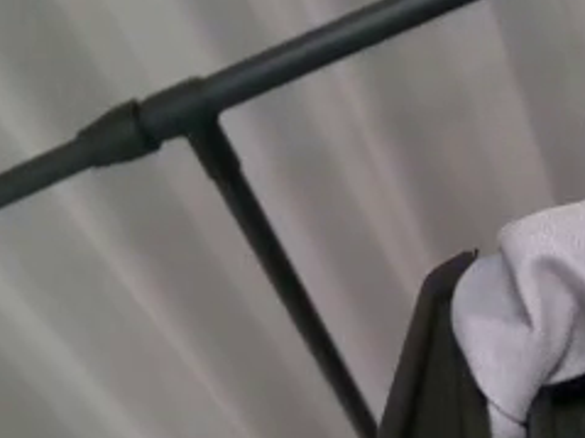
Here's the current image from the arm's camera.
**how much farther is the point at 485,233 compared to the point at 20,1
(A) 1.1 feet
(B) 0.6 feet
(C) 4.8 feet
(D) 2.3 feet**
(B)

**What is the depth value of the point at 199,407?
(A) 10.1 feet
(B) 4.7 feet**
(B)

**Quick one: the point at 319,196 nearer the lens than the point at 209,419?
(A) Yes
(B) No**
(A)

**Depth estimate for the point at 150,228, please.
(A) 0.9 feet
(B) 2.0 feet
(C) 4.3 feet**
(C)

**camera to the point at 64,370 distance pls
(A) 4.5 feet
(B) 2.1 feet**
(A)

